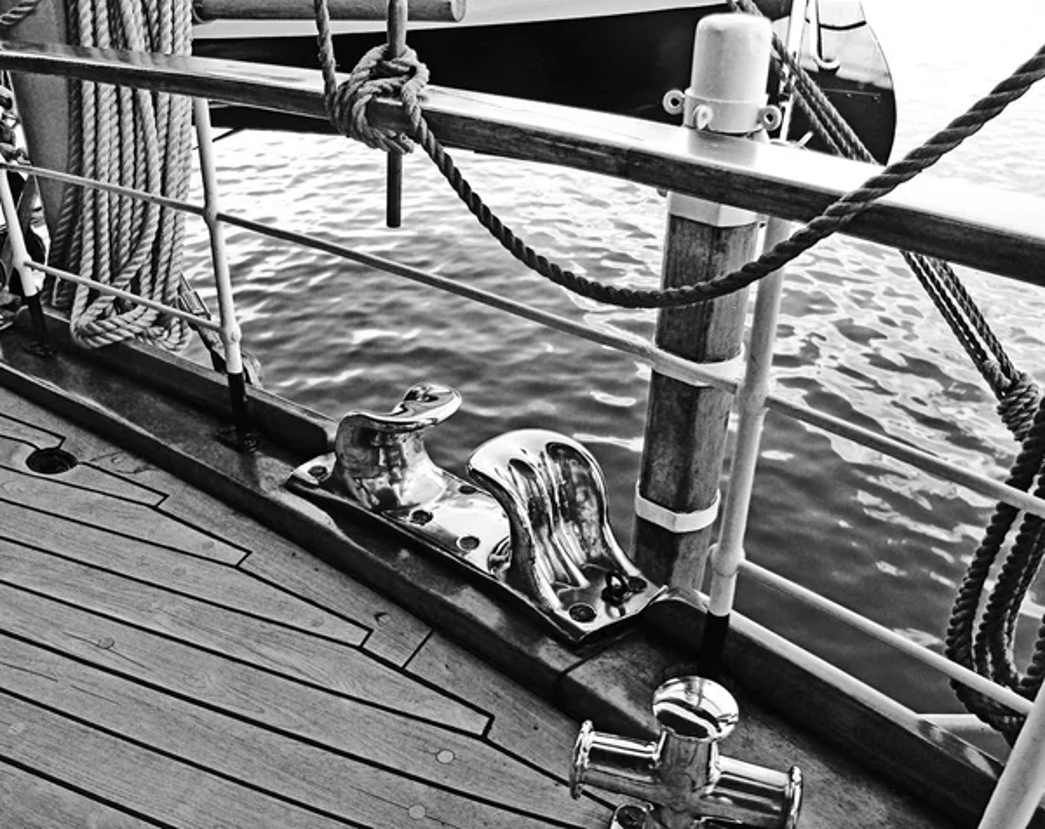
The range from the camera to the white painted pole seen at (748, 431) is 57.2 inches.
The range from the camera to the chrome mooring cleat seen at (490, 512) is 73.5 inches.
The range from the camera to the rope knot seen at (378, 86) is 59.1 inches.
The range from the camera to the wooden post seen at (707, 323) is 69.4 inches.
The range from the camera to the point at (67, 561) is 72.6 inches.
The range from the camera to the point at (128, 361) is 89.0 inches.
